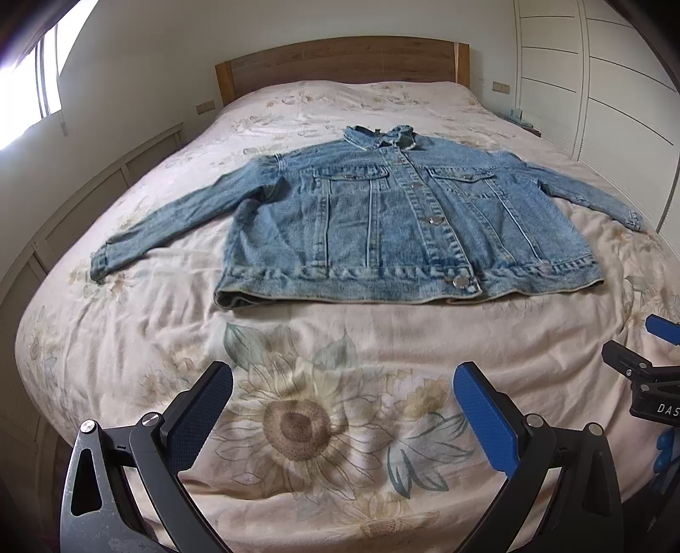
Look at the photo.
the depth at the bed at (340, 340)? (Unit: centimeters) ~19.3 cm.
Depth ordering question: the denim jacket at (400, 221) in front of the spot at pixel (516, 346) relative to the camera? No.
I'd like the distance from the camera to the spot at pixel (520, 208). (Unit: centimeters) ~29.3 cm.
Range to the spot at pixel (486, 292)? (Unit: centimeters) ~20.5 cm.
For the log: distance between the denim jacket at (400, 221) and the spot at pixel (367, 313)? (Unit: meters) ~0.130 m.
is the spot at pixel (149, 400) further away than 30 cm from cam No.
